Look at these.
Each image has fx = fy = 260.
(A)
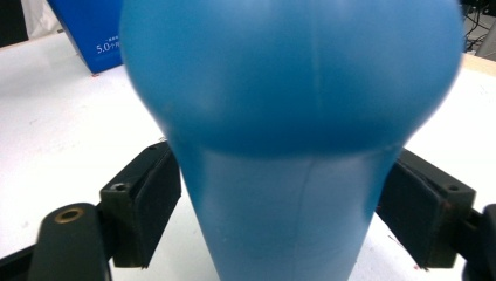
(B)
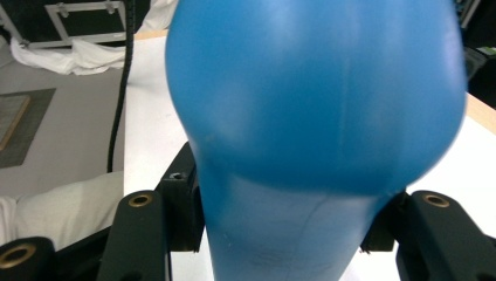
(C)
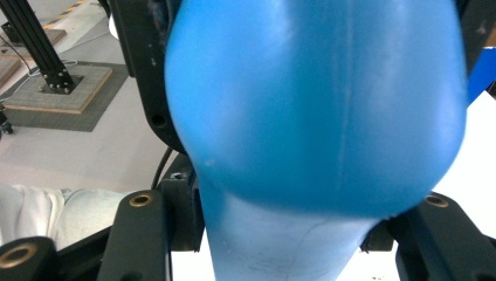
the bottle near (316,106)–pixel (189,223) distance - 2.1 in
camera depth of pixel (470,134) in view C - 16.2 in
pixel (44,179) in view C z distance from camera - 41.1 in
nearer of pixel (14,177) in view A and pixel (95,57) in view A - pixel (14,177) in view A
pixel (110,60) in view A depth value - 14.2 in
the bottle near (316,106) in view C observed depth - 1.7 in
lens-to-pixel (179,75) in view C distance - 1.9 in
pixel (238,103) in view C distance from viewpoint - 1.7 in
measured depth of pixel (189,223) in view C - 3.0 in
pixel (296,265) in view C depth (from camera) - 2.9 in
